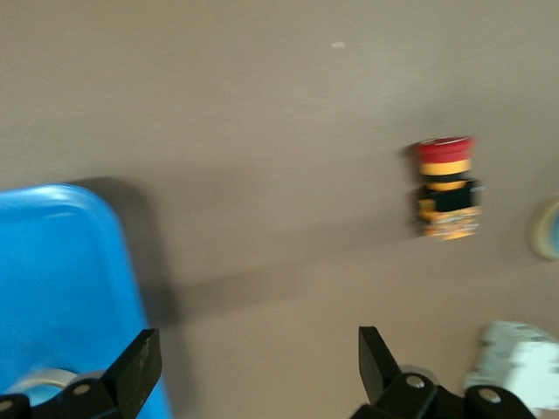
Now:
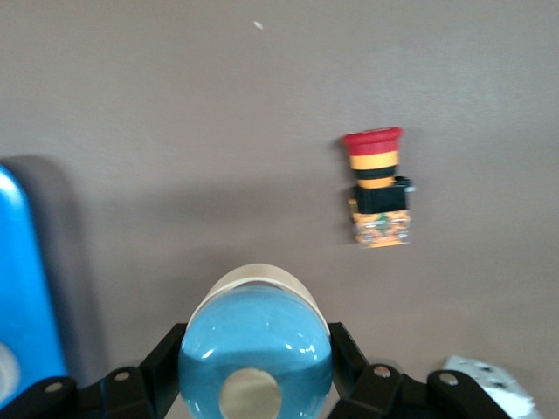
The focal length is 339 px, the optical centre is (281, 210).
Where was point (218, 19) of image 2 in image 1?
[301, 38]
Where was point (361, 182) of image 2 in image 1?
[431, 185]
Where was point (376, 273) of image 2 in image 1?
[435, 260]
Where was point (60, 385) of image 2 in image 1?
on the gripper
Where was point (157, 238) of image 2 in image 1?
[241, 248]
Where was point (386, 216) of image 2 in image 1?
[458, 212]
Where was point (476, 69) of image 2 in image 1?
[514, 85]
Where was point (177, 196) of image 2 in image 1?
[261, 207]
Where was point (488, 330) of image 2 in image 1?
[518, 296]
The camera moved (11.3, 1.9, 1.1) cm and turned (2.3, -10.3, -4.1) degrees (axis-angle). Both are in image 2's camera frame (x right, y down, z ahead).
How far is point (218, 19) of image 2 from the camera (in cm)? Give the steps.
Same point in image 1: (301, 38)
Lens distortion: small
Corrected for the turn = (301, 38) rotated by (-2.3, 10.3, 4.1) degrees = (375, 54)
Shift in x = 375 - 218 = 157 px
Pixels from centre = 375 - 281 = 94 px
Depth = (focal length · move right - pixels from centre · move ahead) / shift = (339 · 11.3 - 94 · 1.1) / 157 = (3830.7 - 103.4) / 157 = 3727.3 / 157 = 23.7 cm
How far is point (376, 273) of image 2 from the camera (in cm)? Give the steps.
Same point in image 1: (435, 260)
Lens distortion: small
Corrected for the turn = (435, 260) rotated by (-2.3, 10.3, 4.1) degrees = (512, 295)
Shift in x = 512 - 376 = 136 px
Pixels from centre = 512 - 281 = 231 px
Depth = (focal length · move right - pixels from centre · move ahead) / shift = (339 · 11.3 - 231 · 1.1) / 136 = (3830.7 - 254.1) / 136 = 3576.6 / 136 = 26.3 cm
